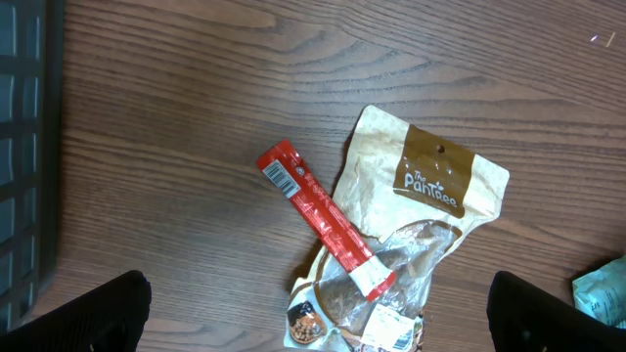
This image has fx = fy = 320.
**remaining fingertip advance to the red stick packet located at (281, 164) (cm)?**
The red stick packet located at (281, 164) is 17.7 cm ahead.

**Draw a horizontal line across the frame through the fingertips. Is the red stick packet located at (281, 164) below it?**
No.

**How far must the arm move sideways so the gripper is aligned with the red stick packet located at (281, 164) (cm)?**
Close to 2.8 cm to the left.

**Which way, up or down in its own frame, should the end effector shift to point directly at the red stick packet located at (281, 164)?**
To aim directly at the red stick packet located at (281, 164), the end effector must shift, in its own frame, down.

